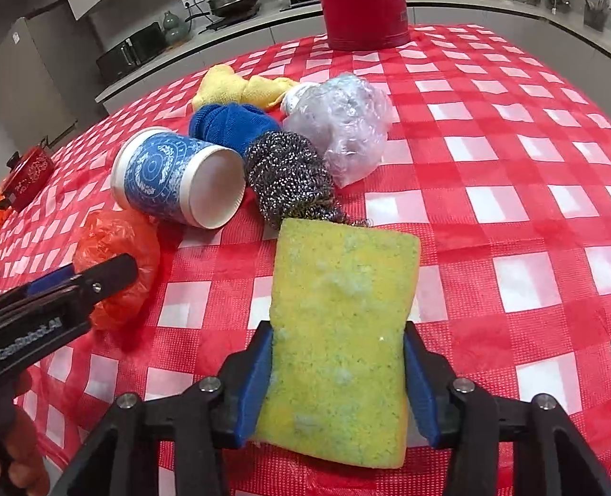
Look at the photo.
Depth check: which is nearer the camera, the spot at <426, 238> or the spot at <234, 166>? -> The spot at <426, 238>.
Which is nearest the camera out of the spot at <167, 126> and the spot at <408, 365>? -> The spot at <408, 365>.
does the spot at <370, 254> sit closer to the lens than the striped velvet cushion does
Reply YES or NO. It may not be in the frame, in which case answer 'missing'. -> missing
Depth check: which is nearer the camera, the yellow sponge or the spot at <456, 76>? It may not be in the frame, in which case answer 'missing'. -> The yellow sponge.
